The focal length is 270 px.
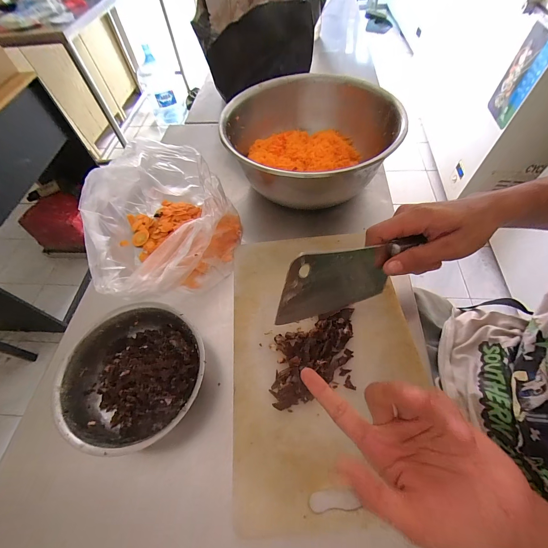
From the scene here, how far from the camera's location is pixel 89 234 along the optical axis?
0.372m

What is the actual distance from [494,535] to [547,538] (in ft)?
0.132

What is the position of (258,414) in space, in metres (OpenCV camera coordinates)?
(-0.018, 0.159, 0.309)

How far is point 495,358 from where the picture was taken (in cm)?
38.0

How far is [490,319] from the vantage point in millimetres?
427

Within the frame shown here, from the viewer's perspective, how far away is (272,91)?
0.507m

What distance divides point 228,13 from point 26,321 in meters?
1.372

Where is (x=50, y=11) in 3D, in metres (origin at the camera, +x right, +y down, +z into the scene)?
(-0.885, -1.041, 1.082)

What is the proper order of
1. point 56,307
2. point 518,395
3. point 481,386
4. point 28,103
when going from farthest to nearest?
point 56,307, point 28,103, point 481,386, point 518,395

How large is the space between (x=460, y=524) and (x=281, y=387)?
7.26 inches

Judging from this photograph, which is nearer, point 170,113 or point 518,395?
point 518,395

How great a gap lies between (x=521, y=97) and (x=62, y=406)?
60.40 inches

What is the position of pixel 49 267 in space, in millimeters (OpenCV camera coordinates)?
(-1122, -30, 1366)

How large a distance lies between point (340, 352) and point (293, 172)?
242 mm

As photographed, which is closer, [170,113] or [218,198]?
[218,198]

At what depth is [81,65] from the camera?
3.692 ft

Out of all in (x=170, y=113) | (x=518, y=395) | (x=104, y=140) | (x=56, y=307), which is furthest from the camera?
(x=170, y=113)

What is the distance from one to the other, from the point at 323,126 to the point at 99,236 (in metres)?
0.452

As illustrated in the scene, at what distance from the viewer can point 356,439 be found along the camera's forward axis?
228 mm

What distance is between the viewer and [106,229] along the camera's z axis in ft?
1.322

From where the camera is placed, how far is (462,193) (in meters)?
1.326

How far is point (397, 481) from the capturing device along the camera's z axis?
0.203 m

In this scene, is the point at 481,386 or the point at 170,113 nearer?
the point at 481,386
